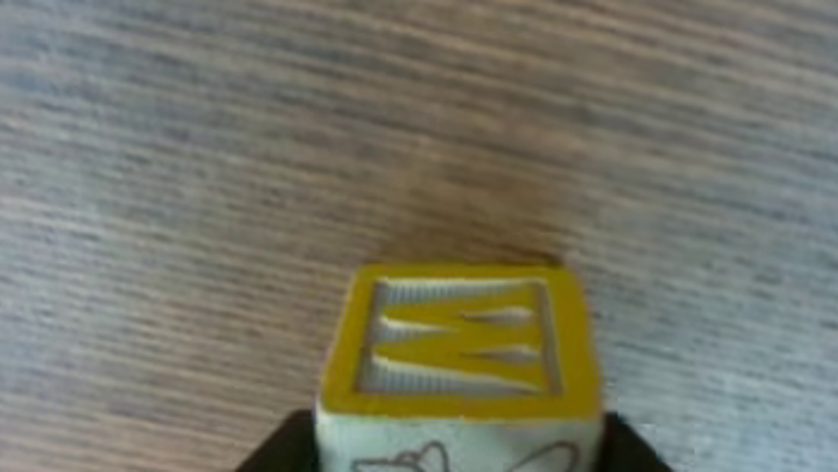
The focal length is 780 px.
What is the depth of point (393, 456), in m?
0.08
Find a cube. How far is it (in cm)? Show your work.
Position in the image: (460, 403)
Opposite edges: (317, 431), (599, 431)
Apparent span = 599 - 317 = 282 px
True span ≈ 2.9 cm
Depth = focal length * true span / apparent span = 780 * 2.9 / 282 = 8.0 cm
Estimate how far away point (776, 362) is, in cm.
11.1
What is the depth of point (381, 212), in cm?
10.2
